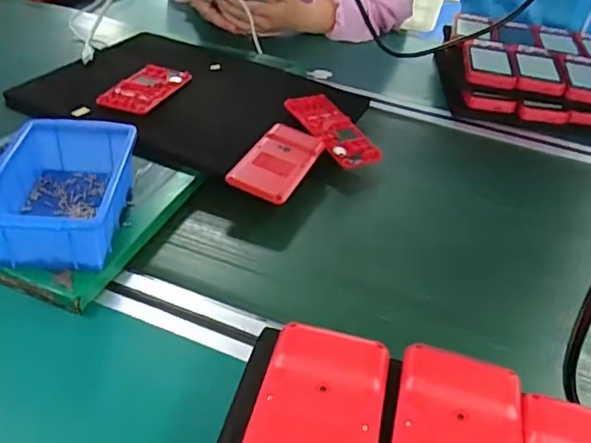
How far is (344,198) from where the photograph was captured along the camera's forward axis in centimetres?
57.8

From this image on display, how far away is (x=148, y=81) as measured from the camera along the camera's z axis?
65.5 cm

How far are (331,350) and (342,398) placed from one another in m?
0.03

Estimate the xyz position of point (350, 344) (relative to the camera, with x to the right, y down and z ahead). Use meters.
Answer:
(0.030, 0.067, 0.307)

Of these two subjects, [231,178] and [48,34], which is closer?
[231,178]

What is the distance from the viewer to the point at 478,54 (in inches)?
31.40

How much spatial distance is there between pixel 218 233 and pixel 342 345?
237mm

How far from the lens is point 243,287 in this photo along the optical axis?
469mm

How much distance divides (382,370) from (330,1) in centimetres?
76.9

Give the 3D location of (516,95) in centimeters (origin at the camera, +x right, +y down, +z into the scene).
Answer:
(29.1, -16.6, 74.9)

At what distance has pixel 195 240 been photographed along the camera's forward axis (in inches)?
19.70

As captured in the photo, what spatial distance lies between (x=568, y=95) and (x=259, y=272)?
51.3 centimetres

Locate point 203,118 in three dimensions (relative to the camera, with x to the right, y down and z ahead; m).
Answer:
(-0.103, -0.115, 0.619)

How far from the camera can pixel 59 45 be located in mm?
919

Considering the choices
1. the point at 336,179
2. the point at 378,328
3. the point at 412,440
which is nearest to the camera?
the point at 412,440

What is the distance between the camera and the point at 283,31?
2.993ft

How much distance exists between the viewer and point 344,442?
26.6 cm

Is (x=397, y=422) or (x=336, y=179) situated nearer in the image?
(x=397, y=422)

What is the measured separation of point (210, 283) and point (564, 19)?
0.81 metres

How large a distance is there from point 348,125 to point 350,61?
380mm

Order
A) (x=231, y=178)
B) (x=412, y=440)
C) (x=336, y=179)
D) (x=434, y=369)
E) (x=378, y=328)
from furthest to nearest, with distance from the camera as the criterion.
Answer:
1. (x=336, y=179)
2. (x=231, y=178)
3. (x=378, y=328)
4. (x=434, y=369)
5. (x=412, y=440)

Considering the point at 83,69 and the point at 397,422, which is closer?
the point at 397,422

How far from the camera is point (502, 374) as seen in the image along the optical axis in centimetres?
30.6
